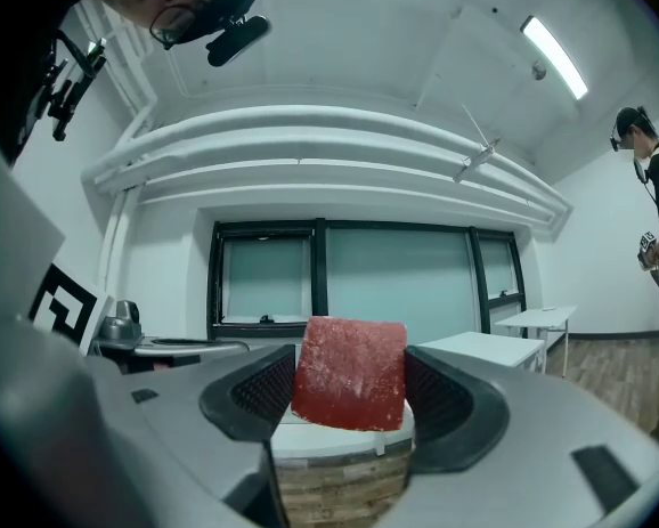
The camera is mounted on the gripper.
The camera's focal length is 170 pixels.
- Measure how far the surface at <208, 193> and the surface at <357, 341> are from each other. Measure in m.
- 1.538 meters.
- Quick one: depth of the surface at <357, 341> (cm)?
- 9.0 centimeters.
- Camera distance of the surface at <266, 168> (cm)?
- 111.0 centimeters.
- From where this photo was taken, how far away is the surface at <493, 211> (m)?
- 1.317 meters.
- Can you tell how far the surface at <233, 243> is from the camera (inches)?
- 56.7 inches.
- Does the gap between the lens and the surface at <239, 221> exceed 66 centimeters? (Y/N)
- Y.
